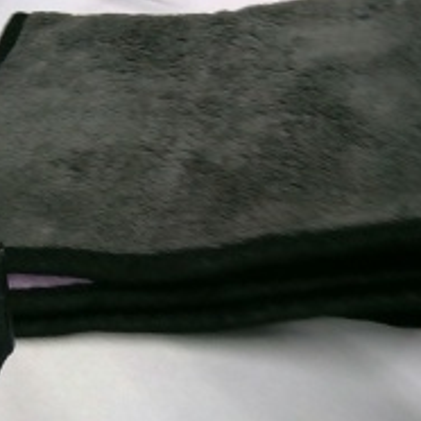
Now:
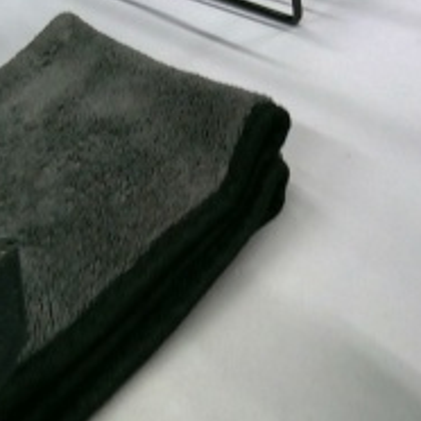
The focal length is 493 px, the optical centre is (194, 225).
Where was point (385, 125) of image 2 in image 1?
hidden
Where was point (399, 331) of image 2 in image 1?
hidden
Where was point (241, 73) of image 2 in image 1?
[138, 11]
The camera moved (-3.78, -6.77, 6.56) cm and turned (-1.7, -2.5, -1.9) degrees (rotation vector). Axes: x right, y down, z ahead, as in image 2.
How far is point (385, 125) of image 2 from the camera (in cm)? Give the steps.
In image 1: hidden, so can't triangulate
Estimated depth ≈ 18.3 cm
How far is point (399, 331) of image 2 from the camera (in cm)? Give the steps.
In image 1: hidden, so can't triangulate
Estimated depth ≈ 13.7 cm
